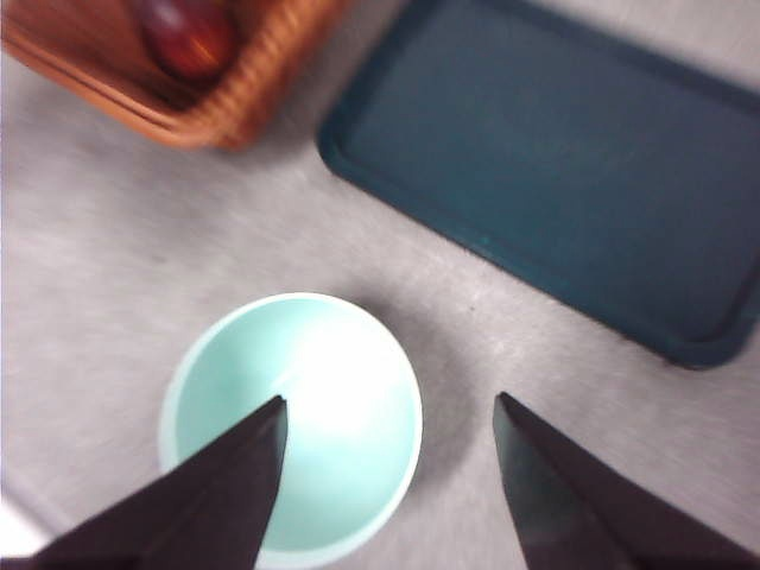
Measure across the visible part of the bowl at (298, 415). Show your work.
Real size ≈ 12.3 cm
Edges: (206, 331), (390, 517)
Size in the image = √((390 − 206)² + (517 − 331)²) = 262 px
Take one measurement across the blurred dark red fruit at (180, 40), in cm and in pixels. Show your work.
Real size ≈ 5.1 cm
Edges: (149, 40), (238, 40)
Size in the image = 238 − 149 = 89 px
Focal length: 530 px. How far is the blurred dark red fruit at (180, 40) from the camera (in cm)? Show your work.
Distance = focal length × real size ÷ size in the image = 530 × 5.1 ÷ 89 = 30.4 cm
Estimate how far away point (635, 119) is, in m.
0.312
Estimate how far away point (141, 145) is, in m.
0.366
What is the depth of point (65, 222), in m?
0.358
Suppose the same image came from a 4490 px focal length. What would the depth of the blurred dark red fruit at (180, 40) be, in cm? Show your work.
Distance = focal length × real size ÷ size in the image = 4490 × 5.1 ÷ 89 = 257.3 cm
